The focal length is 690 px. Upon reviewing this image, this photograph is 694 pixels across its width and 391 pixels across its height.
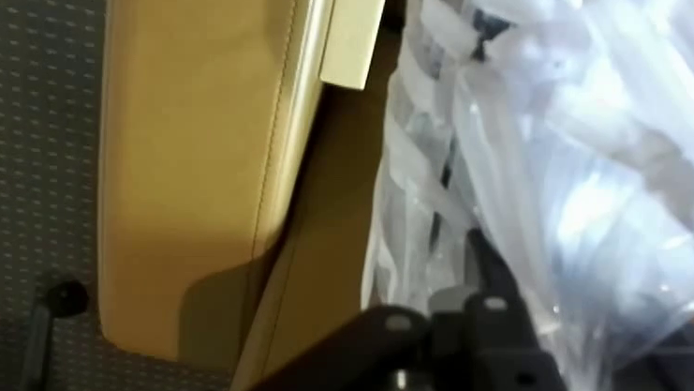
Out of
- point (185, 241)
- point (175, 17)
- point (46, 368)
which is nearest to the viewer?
point (175, 17)

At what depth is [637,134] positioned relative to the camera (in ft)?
0.446

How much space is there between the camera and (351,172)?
43.5cm

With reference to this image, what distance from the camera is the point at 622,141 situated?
0.136 meters

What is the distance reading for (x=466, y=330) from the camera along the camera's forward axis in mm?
118

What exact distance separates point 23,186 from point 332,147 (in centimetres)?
95.0

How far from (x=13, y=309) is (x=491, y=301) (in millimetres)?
1402

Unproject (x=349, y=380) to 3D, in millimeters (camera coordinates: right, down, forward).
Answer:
(1, 28, 104)

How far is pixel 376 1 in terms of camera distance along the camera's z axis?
0.362 m

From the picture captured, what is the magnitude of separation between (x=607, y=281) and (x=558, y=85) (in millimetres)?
42

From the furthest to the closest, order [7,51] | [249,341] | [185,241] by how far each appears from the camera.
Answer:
[7,51], [185,241], [249,341]

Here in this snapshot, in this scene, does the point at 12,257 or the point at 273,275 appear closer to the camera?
the point at 273,275

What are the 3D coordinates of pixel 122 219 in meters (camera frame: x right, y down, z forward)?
(-0.126, 0.014, 0.400)

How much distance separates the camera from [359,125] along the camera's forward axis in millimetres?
465

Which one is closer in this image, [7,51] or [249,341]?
[249,341]

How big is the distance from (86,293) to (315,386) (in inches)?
51.76

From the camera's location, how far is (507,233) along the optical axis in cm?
14.0

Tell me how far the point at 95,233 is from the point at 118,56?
0.974 meters

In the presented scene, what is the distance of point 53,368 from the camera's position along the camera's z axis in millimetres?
1380

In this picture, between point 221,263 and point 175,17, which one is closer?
point 175,17

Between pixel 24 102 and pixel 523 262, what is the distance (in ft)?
3.827

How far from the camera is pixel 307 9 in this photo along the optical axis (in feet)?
1.102

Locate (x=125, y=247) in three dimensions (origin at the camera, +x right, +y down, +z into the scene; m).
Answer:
(-0.127, 0.030, 0.409)
